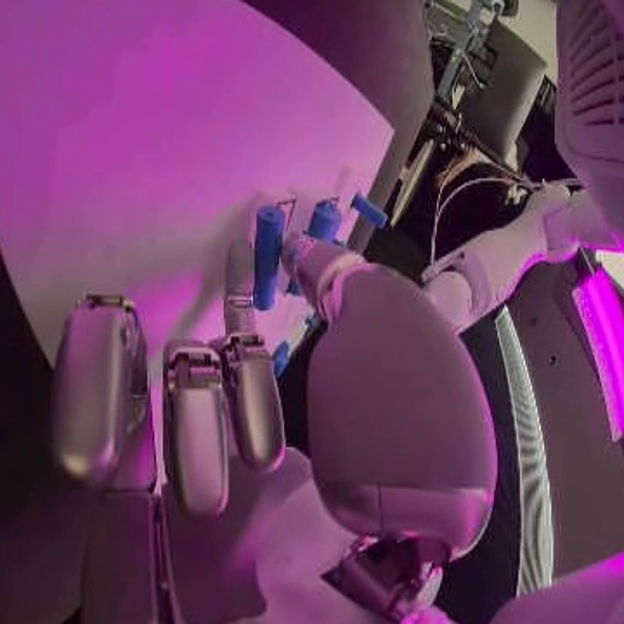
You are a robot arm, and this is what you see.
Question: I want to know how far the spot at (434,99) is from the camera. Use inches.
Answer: About 21 inches from the camera.

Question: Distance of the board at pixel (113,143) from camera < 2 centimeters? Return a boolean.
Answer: false

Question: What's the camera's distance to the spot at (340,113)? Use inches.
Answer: It's 6 inches away.

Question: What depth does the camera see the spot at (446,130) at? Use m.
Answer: 0.59 meters, roughly.

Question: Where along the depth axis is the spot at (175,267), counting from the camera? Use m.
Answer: About 0.09 meters from the camera.

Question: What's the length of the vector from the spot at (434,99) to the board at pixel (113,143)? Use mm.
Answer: I get 800 millimeters.

